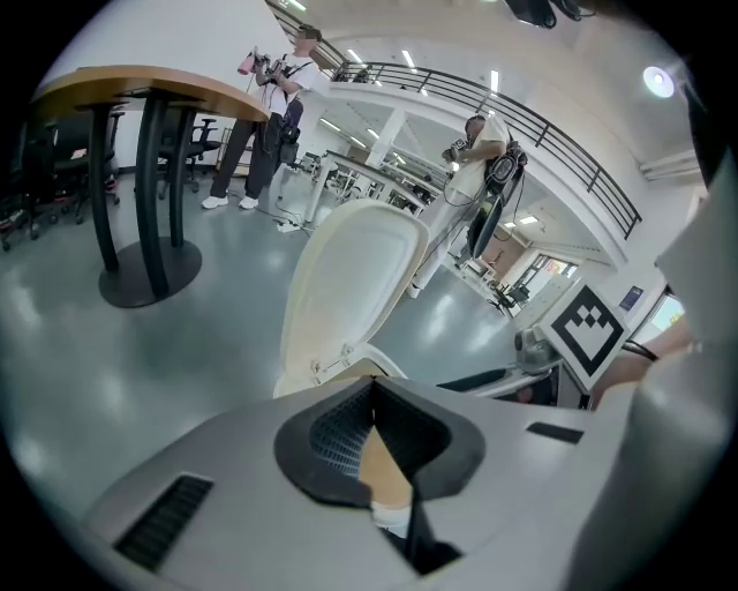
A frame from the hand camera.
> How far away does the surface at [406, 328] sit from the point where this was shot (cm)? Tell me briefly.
Estimated at 113.8 centimetres.
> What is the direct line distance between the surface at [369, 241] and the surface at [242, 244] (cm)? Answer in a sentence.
My estimate is 114.9 centimetres.
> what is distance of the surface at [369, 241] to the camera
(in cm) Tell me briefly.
15.4 centimetres or so.
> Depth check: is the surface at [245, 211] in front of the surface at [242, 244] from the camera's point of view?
no
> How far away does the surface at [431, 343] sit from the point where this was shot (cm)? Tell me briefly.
114.7 centimetres.
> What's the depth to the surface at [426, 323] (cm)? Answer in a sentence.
It's 130.4 centimetres away.
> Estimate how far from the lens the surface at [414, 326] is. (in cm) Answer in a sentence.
I'd say 120.7 centimetres.
